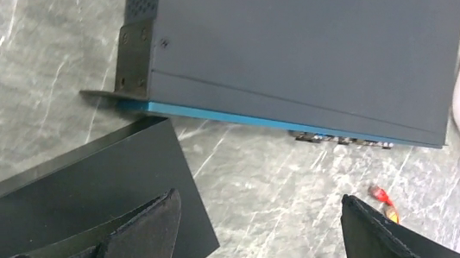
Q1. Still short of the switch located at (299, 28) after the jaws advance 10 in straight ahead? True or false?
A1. false

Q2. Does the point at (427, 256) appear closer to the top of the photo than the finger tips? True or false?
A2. false

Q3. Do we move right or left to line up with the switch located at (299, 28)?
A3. right

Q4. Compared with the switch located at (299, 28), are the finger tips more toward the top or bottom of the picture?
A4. bottom

